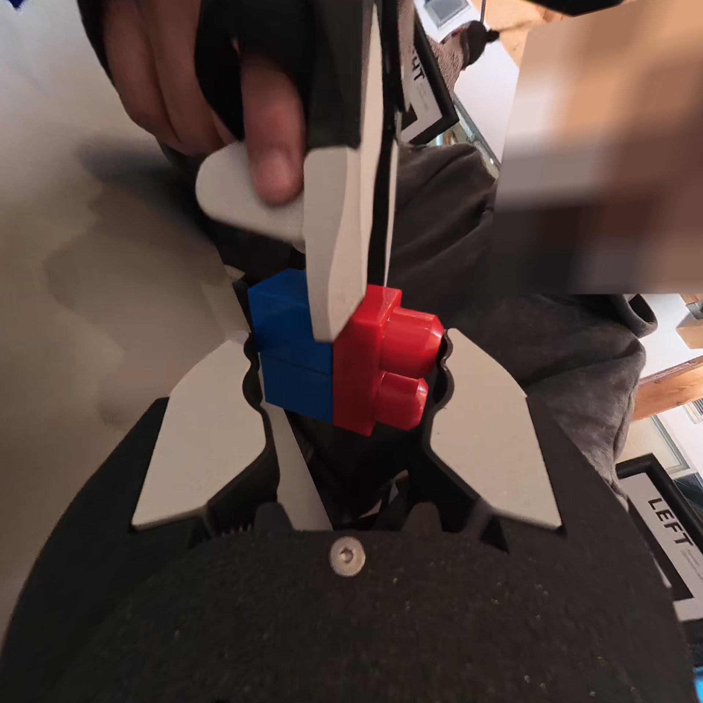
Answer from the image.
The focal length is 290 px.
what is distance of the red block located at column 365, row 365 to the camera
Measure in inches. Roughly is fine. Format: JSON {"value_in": 4}
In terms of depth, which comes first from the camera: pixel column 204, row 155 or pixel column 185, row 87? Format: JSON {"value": "pixel column 185, row 87"}
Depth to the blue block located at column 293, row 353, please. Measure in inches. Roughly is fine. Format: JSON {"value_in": 5}
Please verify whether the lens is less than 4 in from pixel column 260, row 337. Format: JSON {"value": false}
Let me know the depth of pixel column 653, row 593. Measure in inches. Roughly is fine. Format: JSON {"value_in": 2}
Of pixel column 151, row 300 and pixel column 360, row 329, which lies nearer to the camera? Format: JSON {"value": "pixel column 360, row 329"}
